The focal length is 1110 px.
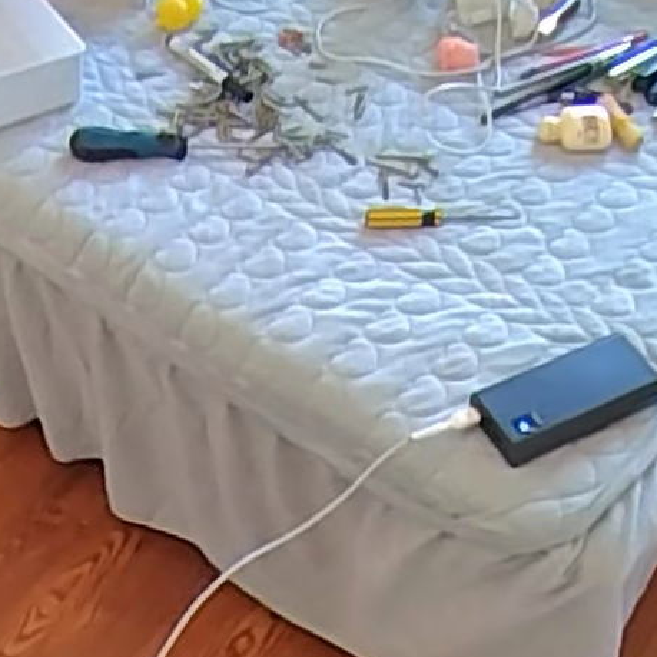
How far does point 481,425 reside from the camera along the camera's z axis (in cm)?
84.8

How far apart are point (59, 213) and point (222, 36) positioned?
30.6cm

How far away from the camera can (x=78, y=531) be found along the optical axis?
1.283 meters

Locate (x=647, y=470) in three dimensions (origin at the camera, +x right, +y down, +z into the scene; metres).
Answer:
(0.241, 0.106, 0.838)

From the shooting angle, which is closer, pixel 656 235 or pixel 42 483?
pixel 656 235

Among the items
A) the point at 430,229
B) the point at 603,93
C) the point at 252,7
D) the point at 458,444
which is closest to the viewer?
the point at 458,444

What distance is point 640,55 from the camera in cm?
115.9

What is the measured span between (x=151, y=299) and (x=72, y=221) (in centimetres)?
11.4

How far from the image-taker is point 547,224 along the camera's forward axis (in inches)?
39.74

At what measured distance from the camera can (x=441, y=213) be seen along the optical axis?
1013mm

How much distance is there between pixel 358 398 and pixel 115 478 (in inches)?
18.72

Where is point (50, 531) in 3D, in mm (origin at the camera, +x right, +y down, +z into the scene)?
(-314, 230, 1287)

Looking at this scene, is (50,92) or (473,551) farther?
(50,92)

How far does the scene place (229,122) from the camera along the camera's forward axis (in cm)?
109.6

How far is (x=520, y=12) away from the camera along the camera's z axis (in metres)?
1.168

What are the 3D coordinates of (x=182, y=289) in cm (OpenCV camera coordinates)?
(-12.4, -3.3, 95.5)

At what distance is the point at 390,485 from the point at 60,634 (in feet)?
1.738

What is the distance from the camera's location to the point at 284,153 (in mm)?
1068

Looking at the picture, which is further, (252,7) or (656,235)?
(252,7)

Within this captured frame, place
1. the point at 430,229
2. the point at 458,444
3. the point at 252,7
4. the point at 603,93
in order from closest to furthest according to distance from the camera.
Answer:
the point at 458,444 < the point at 430,229 < the point at 603,93 < the point at 252,7

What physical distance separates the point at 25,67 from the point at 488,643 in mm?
685

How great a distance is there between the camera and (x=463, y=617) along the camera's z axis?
91.6 cm

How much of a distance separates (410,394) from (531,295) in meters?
0.155
